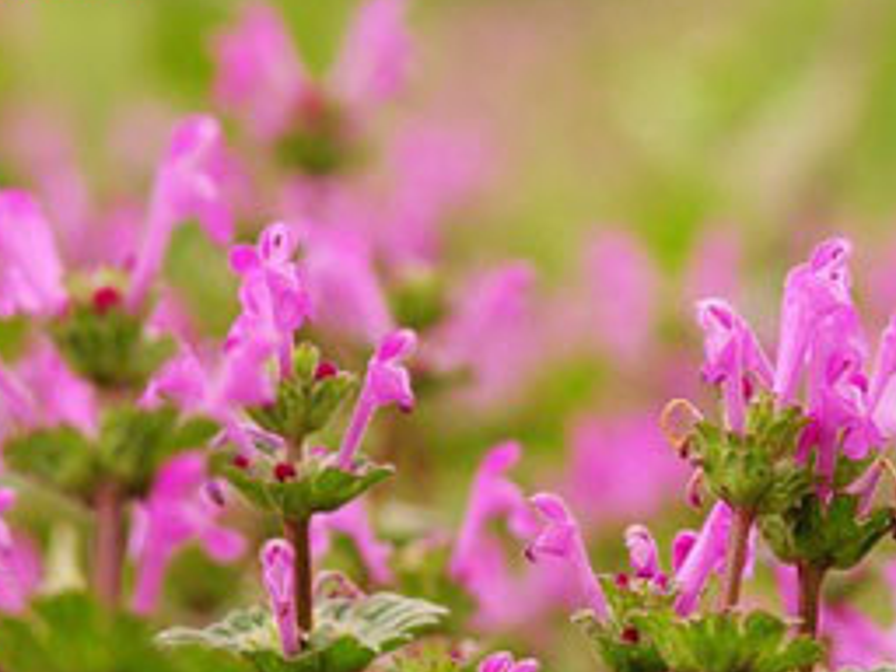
Question: Compute the depth of the leafy rosette at 327,638 in camera coordinates. I need it in centimetres. Just the number.
Answer: 33.3

